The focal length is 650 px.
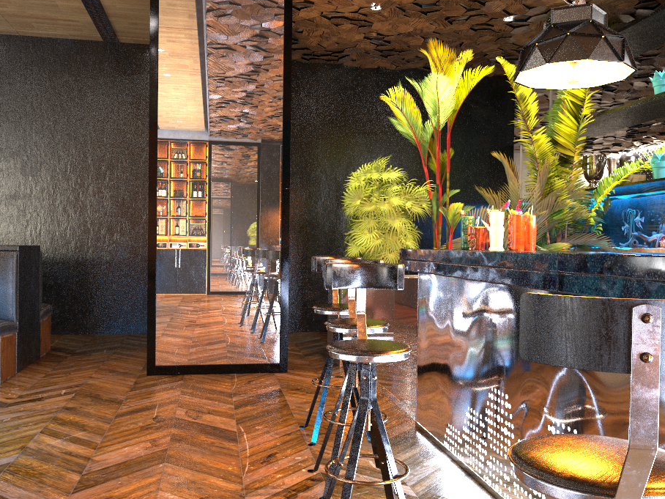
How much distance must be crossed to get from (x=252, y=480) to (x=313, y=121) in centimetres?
627

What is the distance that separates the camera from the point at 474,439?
3.30 metres

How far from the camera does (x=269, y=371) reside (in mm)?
5950

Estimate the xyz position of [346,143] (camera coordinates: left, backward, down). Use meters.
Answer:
(-0.20, -8.89, -1.45)

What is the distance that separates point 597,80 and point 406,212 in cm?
320

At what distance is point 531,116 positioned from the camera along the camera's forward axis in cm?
688

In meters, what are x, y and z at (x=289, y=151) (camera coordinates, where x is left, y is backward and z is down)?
(0.39, -5.97, -0.90)

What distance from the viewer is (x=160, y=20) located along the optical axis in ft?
19.0

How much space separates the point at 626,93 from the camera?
33.3 ft

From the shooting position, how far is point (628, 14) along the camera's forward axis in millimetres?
6780

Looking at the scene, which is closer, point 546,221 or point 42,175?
point 546,221

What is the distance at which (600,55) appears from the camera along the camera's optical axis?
10.1ft

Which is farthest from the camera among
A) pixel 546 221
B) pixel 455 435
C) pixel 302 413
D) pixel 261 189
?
pixel 546 221

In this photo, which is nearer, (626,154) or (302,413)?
(302,413)

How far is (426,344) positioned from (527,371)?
1333 millimetres

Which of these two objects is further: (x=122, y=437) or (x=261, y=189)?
(x=261, y=189)

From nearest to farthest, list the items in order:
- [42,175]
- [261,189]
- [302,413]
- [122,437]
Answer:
[122,437] → [302,413] → [261,189] → [42,175]

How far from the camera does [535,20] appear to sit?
22.9 feet

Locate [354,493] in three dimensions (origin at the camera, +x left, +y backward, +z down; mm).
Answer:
(-106, -3075, 1161)

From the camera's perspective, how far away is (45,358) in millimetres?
6537

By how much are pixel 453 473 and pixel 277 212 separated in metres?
3.23

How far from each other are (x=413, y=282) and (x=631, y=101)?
660cm

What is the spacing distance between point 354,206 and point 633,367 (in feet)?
17.5
